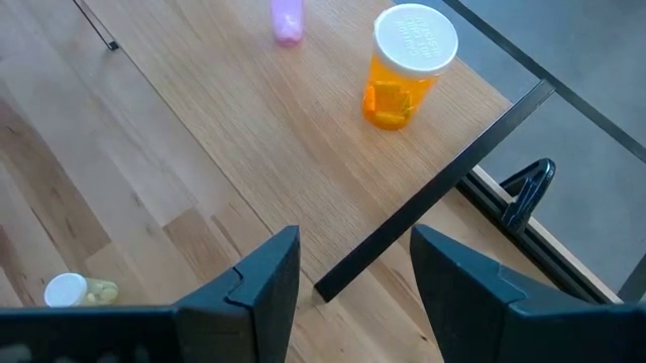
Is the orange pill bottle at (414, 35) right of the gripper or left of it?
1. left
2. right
2. right
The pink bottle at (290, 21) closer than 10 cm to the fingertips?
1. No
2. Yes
1. No
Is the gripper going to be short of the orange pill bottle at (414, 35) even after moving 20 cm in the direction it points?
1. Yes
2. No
2. No
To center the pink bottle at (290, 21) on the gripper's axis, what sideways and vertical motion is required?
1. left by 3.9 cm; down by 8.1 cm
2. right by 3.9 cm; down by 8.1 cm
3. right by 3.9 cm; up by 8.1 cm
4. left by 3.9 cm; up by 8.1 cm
4. left by 3.9 cm; up by 8.1 cm
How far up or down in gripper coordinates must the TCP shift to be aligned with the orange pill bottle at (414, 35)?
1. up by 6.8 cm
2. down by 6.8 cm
1. up by 6.8 cm
